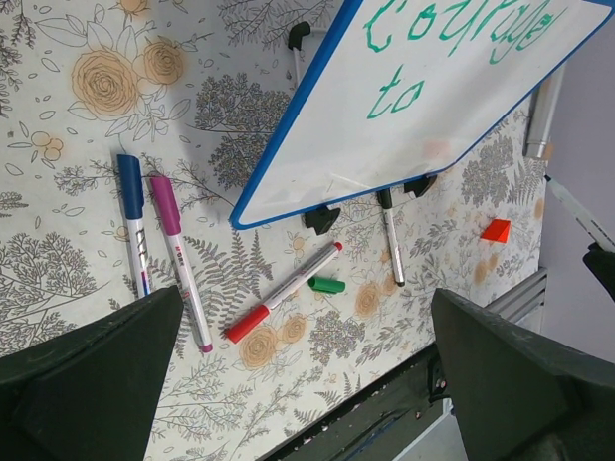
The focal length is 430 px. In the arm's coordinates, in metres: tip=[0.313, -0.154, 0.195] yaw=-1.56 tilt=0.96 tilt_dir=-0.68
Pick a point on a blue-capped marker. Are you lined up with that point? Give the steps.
Blue-capped marker: pixel (127, 161)
Going straight down, the gripper lands at: (121, 233)
Error right in the image ≈ 0.003 m
Error up in the image ≈ 0.046 m
Image right, in the arm's axes = (cos(yaw), sin(yaw)) = (cos(-1.56), sin(-1.56)) = (0.011, -1.000)
Image up, in the arm's axes = (-sin(yaw), cos(yaw)) = (1.000, 0.011)
Move = error right × image right + error up × image up = 0.003 × (0.011, -1.000) + 0.046 × (1.000, 0.011) = (0.046, -0.002) m
Target = tip + move = (0.313, -0.154) + (0.046, -0.002) = (0.359, -0.156) m
Length of the move = √(0.046² + (-0.002)²) = 0.046 m
Lined up (within 0.02 m)? 0.046 ≥ 0.02, so no
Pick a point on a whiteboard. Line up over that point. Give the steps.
Whiteboard: pixel (427, 67)
Going straight down, the gripper lands at: (121, 233)
Error right in the image ≈ 0.142 m
Error up in the image ≈ 0.102 m
Image right, in the arm's axes = (cos(yaw), sin(yaw)) = (cos(-1.56), sin(-1.56)) = (0.011, -1.000)
Image up, in the arm's axes = (-sin(yaw), cos(yaw)) = (1.000, 0.011)
Move = error right × image right + error up × image up = 0.142 × (0.011, -1.000) + 0.102 × (1.000, 0.011) = (0.104, -0.141) m
Target = tip + move = (0.313, -0.154) + (0.104, -0.141) = (0.417, -0.295) m
Length of the move = √(0.104² + (-0.141)²) = 0.175 m
Lined up before the move (within 0.02 m)? 0.175 ≥ 0.02, so no
